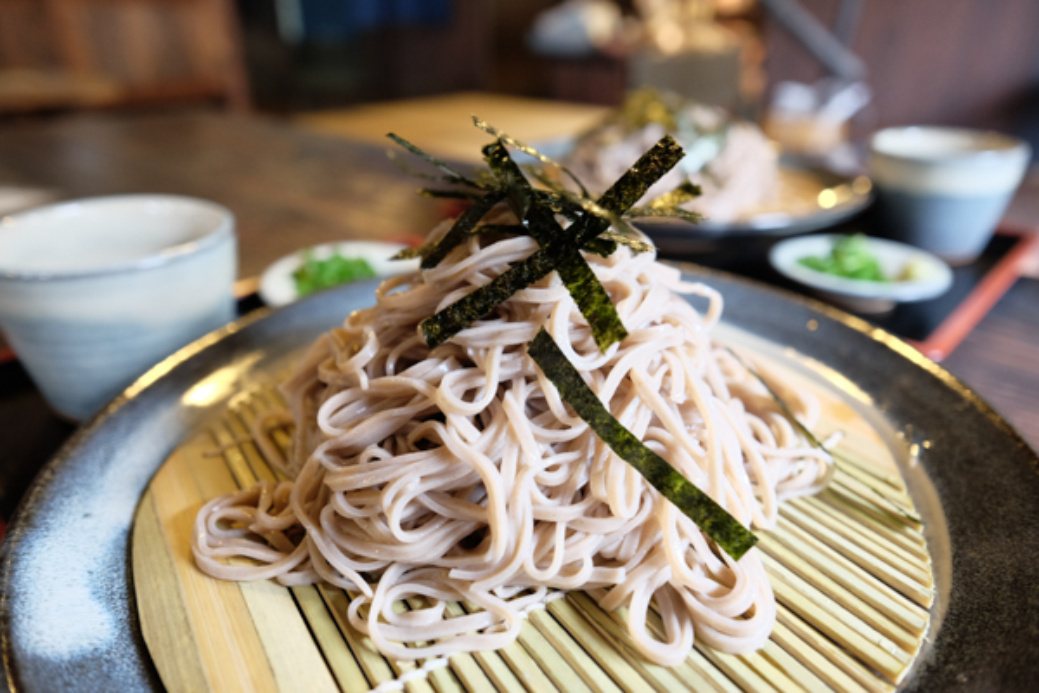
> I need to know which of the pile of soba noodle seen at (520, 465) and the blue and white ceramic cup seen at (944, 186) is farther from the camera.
blue and white ceramic cup
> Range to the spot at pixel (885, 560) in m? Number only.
0.206
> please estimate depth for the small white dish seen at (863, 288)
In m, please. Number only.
0.339
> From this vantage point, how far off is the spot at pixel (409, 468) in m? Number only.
0.211
